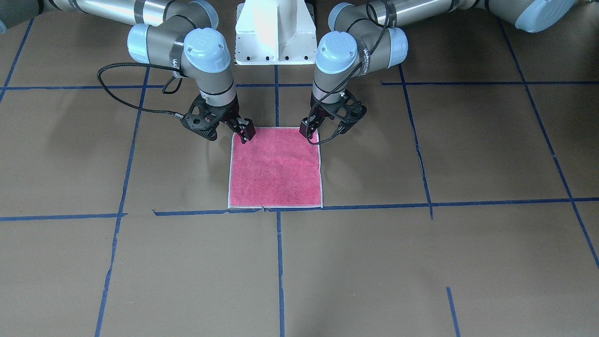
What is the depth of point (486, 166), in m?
0.917
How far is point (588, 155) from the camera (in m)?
0.941
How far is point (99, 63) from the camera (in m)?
0.995
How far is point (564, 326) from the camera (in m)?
0.748
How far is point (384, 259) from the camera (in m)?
0.791
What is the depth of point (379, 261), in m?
0.790
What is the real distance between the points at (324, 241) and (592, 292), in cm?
65.4
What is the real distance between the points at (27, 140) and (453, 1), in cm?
115.8
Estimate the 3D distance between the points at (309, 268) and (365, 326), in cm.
17.8
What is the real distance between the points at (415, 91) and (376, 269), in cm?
56.3
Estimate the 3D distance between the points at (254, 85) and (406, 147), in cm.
48.6
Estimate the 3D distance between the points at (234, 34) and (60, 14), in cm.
57.9
